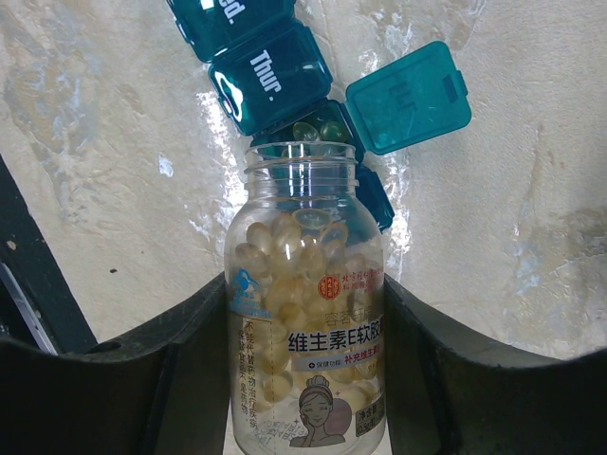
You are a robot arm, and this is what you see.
Input: What depth does the camera see the surface at (x=571, y=95) at? (Unit: cm)
Output: around 15.6 cm
Input: how far is it the surface at (x=66, y=234) to the surface at (x=505, y=233)
(Unit: cm)
Output: around 21.1 cm
Input: I want to know how far the surface at (x=505, y=233) is from the camera. (Unit: cm)
Output: around 17.7 cm
Input: Can you tell how much farther the camera is from the surface at (x=144, y=264) than from the surface at (x=114, y=106)? (Unit: cm)
Output: around 2.5 cm
Input: Looking at this photo, what's the depth of the surface at (x=148, y=107)? (Unit: cm)
Output: around 16.0 cm
Input: How much larger is the depth of the surface at (x=66, y=234) than that of the surface at (x=209, y=352)? (Unit: cm)
Output: around 8.2 cm
